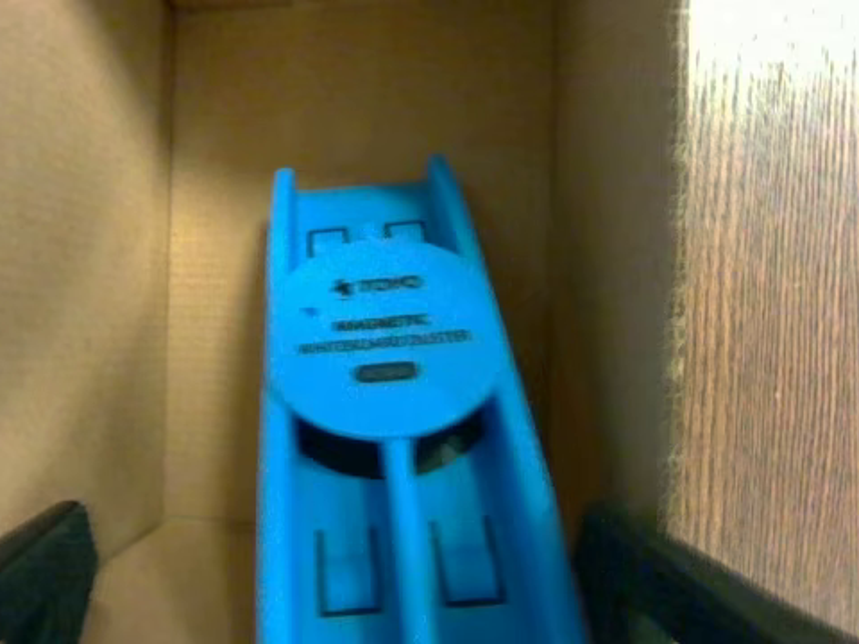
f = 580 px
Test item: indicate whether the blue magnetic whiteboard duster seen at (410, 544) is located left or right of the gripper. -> Right
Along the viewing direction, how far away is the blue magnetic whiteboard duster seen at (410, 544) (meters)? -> About 0.092 m
